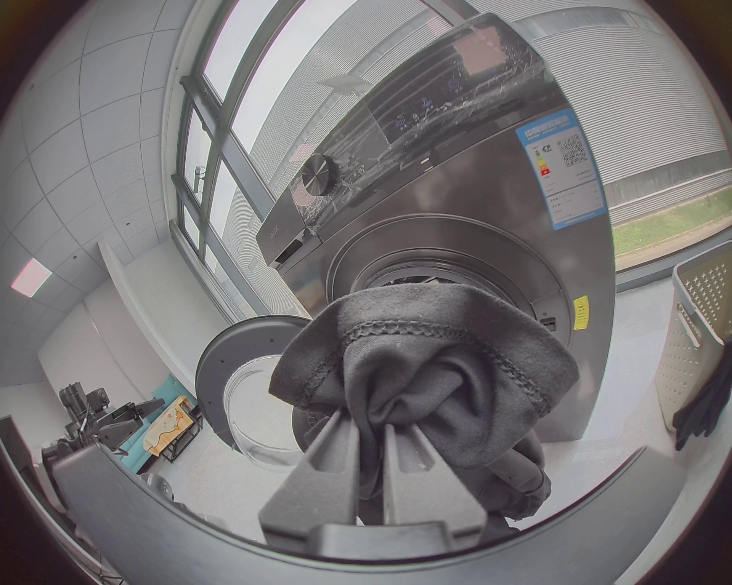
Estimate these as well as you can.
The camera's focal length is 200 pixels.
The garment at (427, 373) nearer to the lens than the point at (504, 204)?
yes
